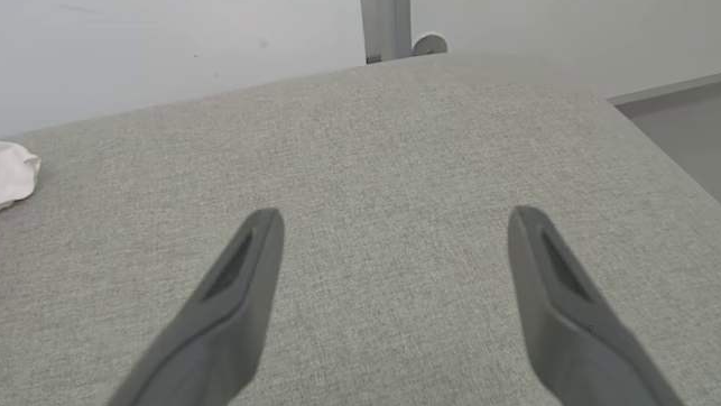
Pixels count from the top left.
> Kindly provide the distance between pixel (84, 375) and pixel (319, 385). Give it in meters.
0.092 m
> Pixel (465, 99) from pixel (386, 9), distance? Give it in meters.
0.251 m
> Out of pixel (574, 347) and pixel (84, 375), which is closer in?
pixel (574, 347)
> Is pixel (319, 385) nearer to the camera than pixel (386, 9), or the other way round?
pixel (319, 385)
